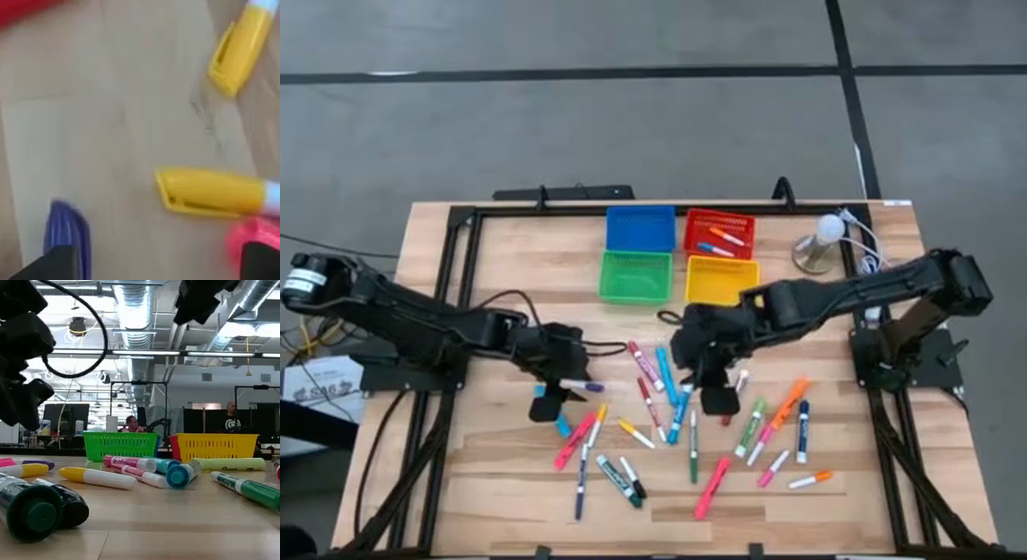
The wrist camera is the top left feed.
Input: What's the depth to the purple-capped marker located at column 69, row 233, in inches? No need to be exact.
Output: 6 inches
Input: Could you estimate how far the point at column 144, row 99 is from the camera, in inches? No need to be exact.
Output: 7 inches
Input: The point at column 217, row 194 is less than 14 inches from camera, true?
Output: yes
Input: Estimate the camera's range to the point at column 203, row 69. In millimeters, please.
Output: 190 millimeters
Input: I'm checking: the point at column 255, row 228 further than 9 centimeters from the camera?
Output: yes
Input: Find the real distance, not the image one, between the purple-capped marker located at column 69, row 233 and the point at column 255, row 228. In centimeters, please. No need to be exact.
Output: 6 centimeters
